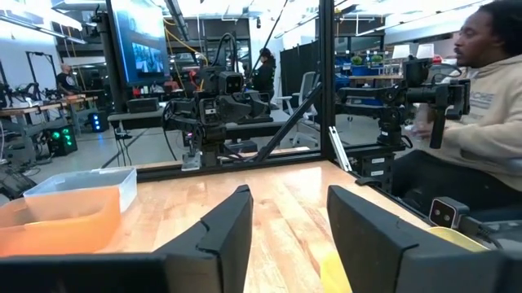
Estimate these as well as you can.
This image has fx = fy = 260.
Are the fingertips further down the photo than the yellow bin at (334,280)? No.
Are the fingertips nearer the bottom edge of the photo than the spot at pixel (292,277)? No.
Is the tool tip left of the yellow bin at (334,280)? Yes
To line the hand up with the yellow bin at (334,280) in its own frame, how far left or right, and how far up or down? It's 6.5 centimetres right and 17.0 centimetres down in the gripper's frame.
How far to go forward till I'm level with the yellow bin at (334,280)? Something like 11.7 centimetres.
